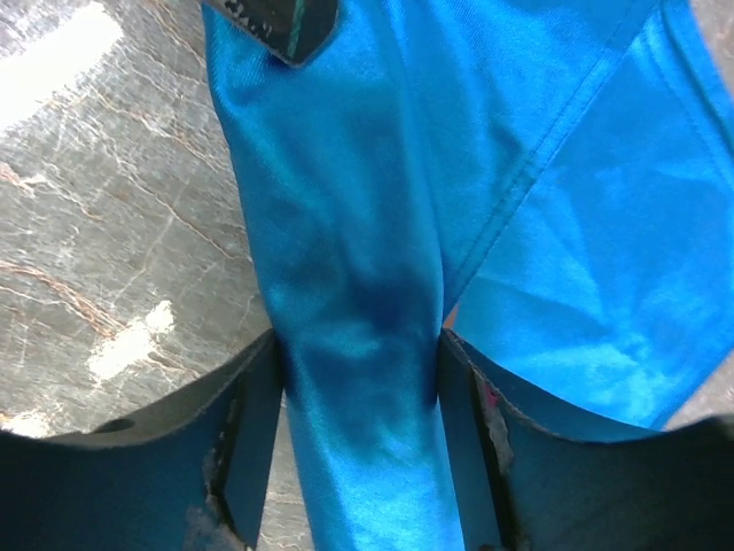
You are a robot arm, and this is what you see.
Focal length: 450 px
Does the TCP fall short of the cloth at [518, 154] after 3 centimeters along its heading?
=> yes
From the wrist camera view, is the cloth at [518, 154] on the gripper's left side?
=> no
